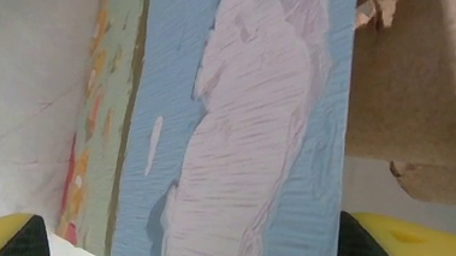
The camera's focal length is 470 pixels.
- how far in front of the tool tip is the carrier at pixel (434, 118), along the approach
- 1.1 centimeters
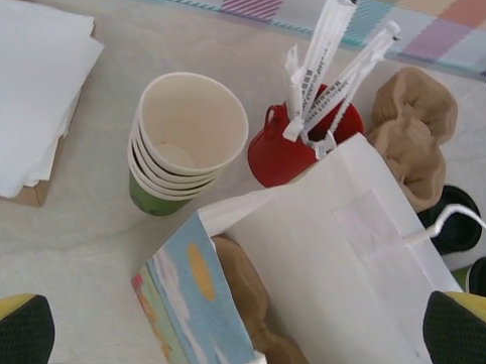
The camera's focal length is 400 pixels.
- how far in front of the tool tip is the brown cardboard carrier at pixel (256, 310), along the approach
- 22.0 centimeters
